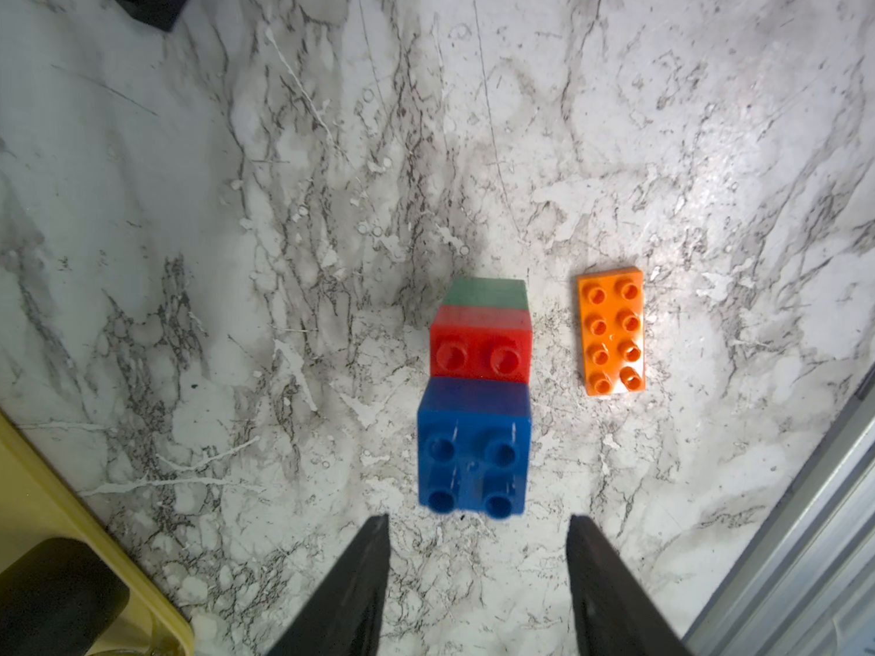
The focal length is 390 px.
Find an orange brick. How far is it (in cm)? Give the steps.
Pixel: (612, 303)
Edges: (609, 271), (619, 391)
Span in the image = √((619 − 609)² + (391 − 271)²) = 120 px
Physical span ≈ 6.3 cm
Distance from the camera = focal length × physical span / span in the image = 390 × 6.3 / 120 = 20.5 cm
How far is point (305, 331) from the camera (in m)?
0.218
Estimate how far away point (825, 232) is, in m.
0.190
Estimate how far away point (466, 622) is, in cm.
28.9
